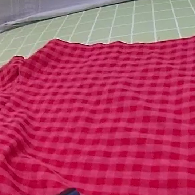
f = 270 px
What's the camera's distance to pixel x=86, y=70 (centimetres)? 38.5 cm or so.
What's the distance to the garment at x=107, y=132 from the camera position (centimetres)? Depth: 27.7 cm.
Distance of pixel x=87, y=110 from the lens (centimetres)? Close to 31.5 cm.
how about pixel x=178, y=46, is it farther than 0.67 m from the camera No
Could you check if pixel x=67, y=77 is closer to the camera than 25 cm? No
